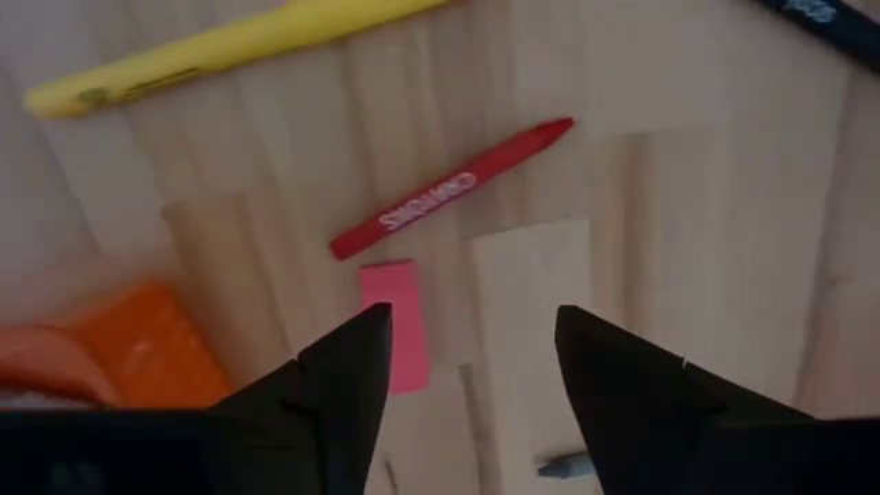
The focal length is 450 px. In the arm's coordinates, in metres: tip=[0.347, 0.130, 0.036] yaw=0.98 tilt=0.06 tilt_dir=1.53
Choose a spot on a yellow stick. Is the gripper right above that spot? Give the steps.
Yellow stick: at (220, 48)
Where the gripper would land: (464, 262)
Offset right in the image: about -0.068 m
Offset up in the image: about 0.067 m
Image right, in the arm's axes = (cos(yaw), sin(yaw)) = (cos(0.98), sin(0.98)) = (0.557, 0.830)
Image up, in the arm's axes = (-sin(yaw), cos(yaw)) = (-0.830, 0.557)
Move = offset right * image right + offset up * image up = -0.068 * (0.557, 0.830) + 0.067 * (-0.830, 0.557) = (-0.093, -0.019) m
Goal = tip + move = (0.347, 0.130) + (-0.093, -0.019) = (0.254, 0.111) m
Length of the move = sqrt((-0.093)^2 + (-0.019)^2) = 0.095 m
Lined up (within 0.02 m)? 0.095 >= 0.02, so no
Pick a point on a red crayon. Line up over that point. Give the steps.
Red crayon: at (447, 193)
Where the gripper would land: (464, 262)
Offset right in the image: about -0.006 m
Offset up in the image: about 0.026 m
Image right, in the arm's axes = (cos(yaw), sin(yaw)) = (cos(0.98), sin(0.98)) = (0.557, 0.830)
Image up, in the arm's axes = (-sin(yaw), cos(yaw)) = (-0.830, 0.557)
Move = offset right * image right + offset up * image up = -0.006 * (0.557, 0.830) + 0.026 * (-0.830, 0.557) = (-0.025, 0.010) m
Goal = tip + move = (0.347, 0.130) + (-0.025, 0.010) = (0.322, 0.140) m
Length of the move = sqrt((-0.025)^2 + 0.010^2) = 0.027 m
Lined up already (within 0.02 m)? 0.027 >= 0.02, so no
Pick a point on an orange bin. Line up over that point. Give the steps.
Orange bin: at (124, 344)
Where the gripper would land: (464, 262)
Offset right in the image: about -0.099 m
Offset up in the image: about -0.011 m
Image right, in the arm's axes = (cos(yaw), sin(yaw)) = (cos(0.98), sin(0.98)) = (0.557, 0.830)
Image up, in the arm's axes = (-sin(yaw), cos(yaw)) = (-0.830, 0.557)
Move = offset right * image right + offset up * image up = -0.099 * (0.557, 0.830) + (-0.011) * (-0.830, 0.557) = (-0.046, -0.088) m
Goal = tip + move = (0.347, 0.130) + (-0.046, -0.088) = (0.301, 0.042) m
Length of the move = sqrt((-0.046)^2 + (-0.088)^2) = 0.099 m
Lined up already (within 0.02 m)? 0.099 >= 0.02, so no
